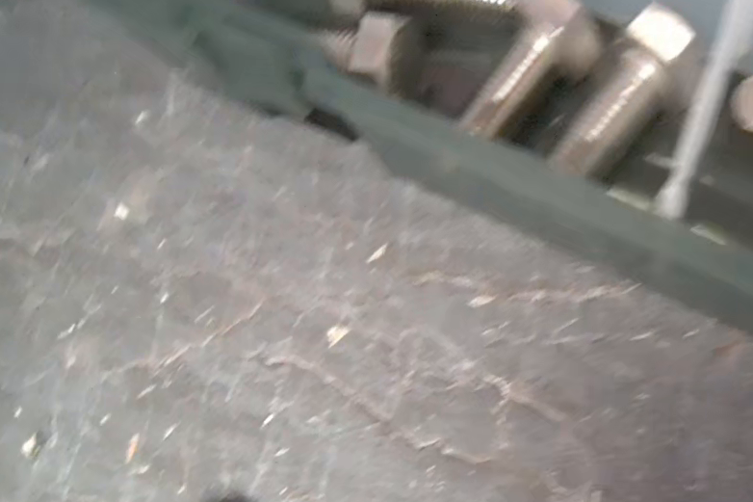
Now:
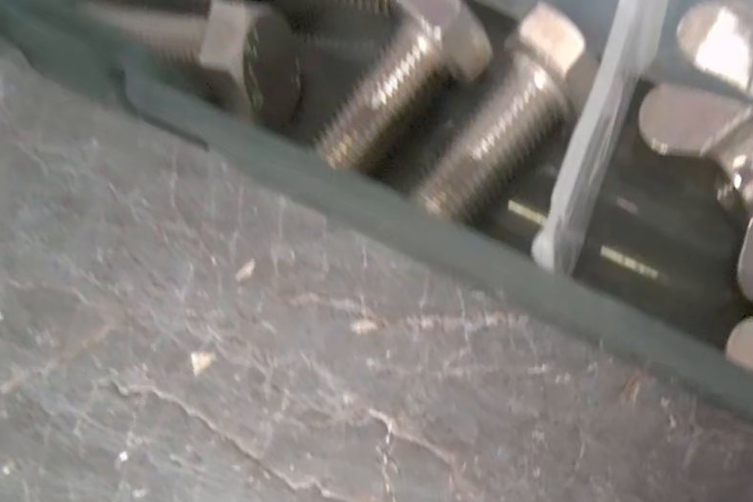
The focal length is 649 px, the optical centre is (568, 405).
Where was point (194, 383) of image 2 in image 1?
[330, 355]
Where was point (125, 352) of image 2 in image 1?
[272, 328]
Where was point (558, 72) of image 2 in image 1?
[666, 62]
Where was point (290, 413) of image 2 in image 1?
[415, 380]
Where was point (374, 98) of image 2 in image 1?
[496, 94]
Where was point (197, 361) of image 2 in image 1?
[334, 335]
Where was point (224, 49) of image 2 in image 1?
[372, 56]
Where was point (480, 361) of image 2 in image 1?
[588, 330]
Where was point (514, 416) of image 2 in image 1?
[619, 379]
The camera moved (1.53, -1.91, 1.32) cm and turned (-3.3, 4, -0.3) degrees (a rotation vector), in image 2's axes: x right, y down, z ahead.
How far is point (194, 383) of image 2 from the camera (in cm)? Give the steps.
Match in image 1: (330, 355)
Lens distortion: small
Without the rotation = (330, 355) rotated by (3.3, -4, 0.3) degrees = (276, 314)
Parallax in x = 276 - 194 = 82 px
Pixels from centre = 276 - 568 = -292 px
Depth = (focal length * move right - pixels from centre * move ahead) / parallax = (649 * 1.53 - (-292) * 1.32) / 82 = (992.97 - (-385.44)) / 82 = 1378.41 / 82 = 16.8 cm
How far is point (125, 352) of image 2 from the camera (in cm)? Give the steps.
Match in image 1: (272, 328)
Lens distortion: small
Without the rotation = (272, 328) rotated by (3.3, -4, 0.3) degrees = (213, 285)
Parallax in x = 213 - 125 = 88 px
Pixels from centre = 213 - 568 = -355 px
Depth = (focal length * move right - pixels from centre * move ahead) / parallax = (649 * 1.53 - (-355) * 1.32) / 88 = (992.97 - (-468.6)) / 88 = 1461.57 / 88 = 16.6 cm
